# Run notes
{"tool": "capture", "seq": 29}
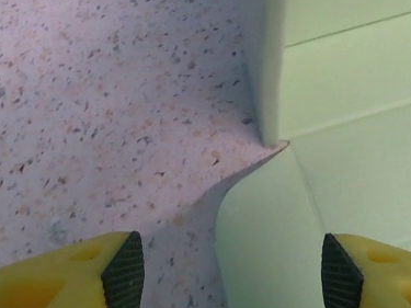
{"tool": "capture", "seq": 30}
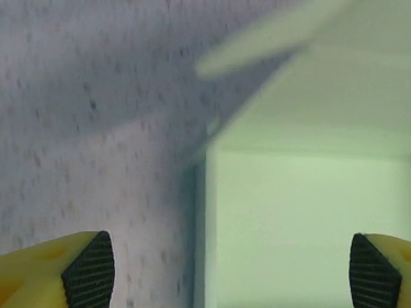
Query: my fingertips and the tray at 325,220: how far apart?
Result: approx. 16.6 centimetres
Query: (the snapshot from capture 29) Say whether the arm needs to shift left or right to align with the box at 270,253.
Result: right
